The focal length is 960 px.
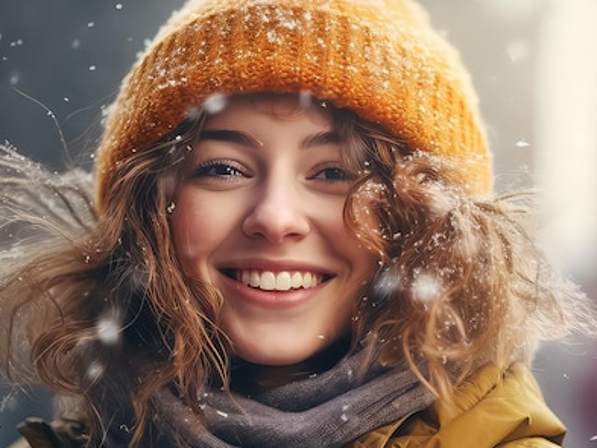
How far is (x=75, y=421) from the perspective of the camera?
1.79 metres

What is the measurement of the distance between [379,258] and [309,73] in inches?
12.1

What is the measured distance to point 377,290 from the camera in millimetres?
1510

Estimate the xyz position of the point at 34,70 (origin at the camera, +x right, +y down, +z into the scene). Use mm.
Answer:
(-893, -519, 3292)

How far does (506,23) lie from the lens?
2987mm

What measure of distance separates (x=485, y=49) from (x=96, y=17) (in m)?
1.41

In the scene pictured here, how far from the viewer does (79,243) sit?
1.72m

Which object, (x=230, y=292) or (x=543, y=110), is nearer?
(x=230, y=292)

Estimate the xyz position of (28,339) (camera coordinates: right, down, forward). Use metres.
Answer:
(-0.50, 0.21, 1.80)

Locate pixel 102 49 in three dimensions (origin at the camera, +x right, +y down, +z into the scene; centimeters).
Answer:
(-68, -61, 338)

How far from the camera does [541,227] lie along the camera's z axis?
1.58 m

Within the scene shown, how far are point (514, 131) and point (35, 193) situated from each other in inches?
54.7

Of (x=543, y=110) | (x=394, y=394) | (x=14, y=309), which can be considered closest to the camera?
(x=394, y=394)

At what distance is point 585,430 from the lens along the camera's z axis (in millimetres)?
4178

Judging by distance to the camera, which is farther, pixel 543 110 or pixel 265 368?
pixel 543 110

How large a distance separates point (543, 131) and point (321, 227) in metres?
1.45

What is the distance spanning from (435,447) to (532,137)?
4.76ft

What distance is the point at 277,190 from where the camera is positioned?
4.62 feet

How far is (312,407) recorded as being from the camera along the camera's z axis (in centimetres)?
144

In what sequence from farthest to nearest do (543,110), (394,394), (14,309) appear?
(543,110) → (14,309) → (394,394)

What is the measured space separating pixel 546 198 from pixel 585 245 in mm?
2247

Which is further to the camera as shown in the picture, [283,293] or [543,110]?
[543,110]
